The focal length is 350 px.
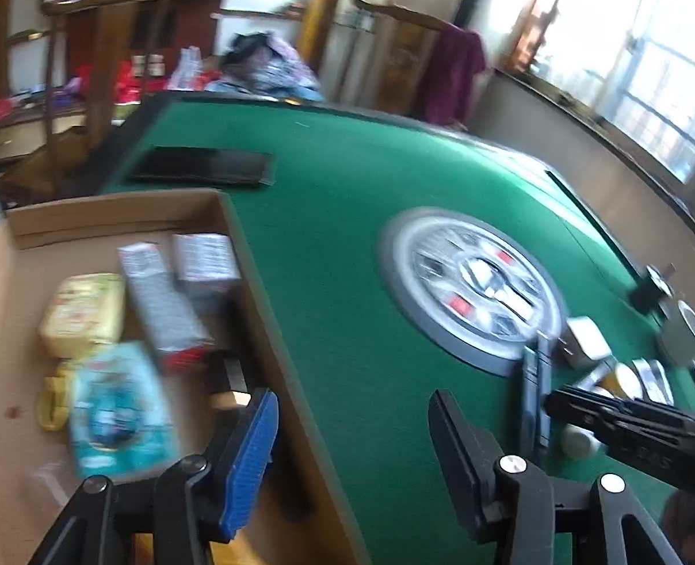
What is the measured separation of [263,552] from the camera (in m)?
0.14

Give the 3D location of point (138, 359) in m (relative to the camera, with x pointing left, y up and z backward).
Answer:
(0.114, -0.041, -0.166)

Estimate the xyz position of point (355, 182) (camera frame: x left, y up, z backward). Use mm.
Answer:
(-9, 120, -412)

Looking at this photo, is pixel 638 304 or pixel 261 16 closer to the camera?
pixel 638 304

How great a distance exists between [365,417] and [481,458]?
143 mm

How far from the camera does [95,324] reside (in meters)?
0.17

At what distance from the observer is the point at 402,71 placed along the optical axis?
1099mm

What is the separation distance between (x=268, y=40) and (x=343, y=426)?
1.76m

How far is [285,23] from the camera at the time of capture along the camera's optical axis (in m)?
1.65

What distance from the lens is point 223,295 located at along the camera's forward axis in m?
0.22

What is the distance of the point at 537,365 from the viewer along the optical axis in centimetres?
26.0

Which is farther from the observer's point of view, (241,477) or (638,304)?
(638,304)

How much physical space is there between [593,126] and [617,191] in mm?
382

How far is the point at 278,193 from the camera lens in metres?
0.36

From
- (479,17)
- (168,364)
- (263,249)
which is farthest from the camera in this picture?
(479,17)

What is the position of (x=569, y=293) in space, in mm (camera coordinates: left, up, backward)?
(-272, -10, -374)

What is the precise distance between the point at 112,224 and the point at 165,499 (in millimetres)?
256

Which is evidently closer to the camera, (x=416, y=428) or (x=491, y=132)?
(x=416, y=428)

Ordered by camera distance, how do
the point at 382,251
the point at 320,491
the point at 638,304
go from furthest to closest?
the point at 638,304 > the point at 382,251 > the point at 320,491

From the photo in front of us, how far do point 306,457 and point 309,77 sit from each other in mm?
1968

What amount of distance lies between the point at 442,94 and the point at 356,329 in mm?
1153

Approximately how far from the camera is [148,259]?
20.7 cm

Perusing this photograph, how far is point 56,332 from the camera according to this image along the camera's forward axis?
15.1cm
